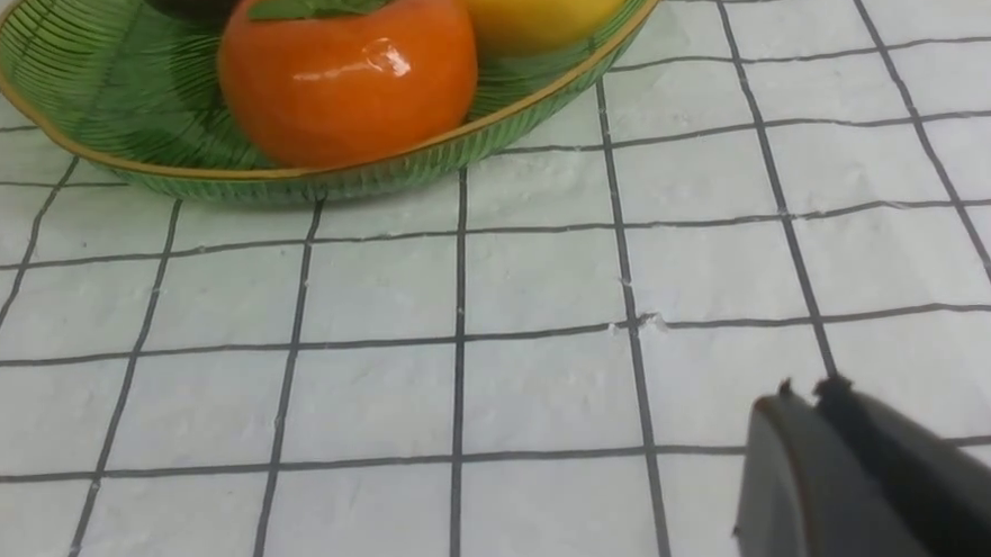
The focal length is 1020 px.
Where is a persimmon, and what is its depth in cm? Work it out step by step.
Pixel: (350, 44)
Edge pixels: (220, 82), (472, 31)
Size in pixels = sqrt((472 - 220)^2 + (82 - 31)^2) = 257 px
Actual size ≈ 7.9 cm
Distance from the camera = focal length * actual size / size in pixels = 1020 * 7.9 / 257 = 31.4 cm
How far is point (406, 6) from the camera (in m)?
0.30
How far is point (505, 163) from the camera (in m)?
0.34
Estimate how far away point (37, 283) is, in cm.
32.8
